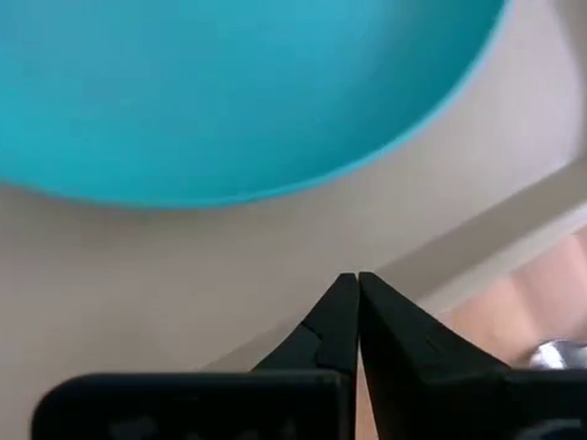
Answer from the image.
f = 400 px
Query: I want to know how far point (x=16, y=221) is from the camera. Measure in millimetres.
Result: 136
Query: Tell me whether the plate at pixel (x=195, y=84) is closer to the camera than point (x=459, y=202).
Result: yep
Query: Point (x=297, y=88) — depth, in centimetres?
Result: 15.4
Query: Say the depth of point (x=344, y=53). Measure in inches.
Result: 6.2
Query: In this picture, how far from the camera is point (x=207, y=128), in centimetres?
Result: 14.6
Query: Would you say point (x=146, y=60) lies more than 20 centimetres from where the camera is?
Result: nope
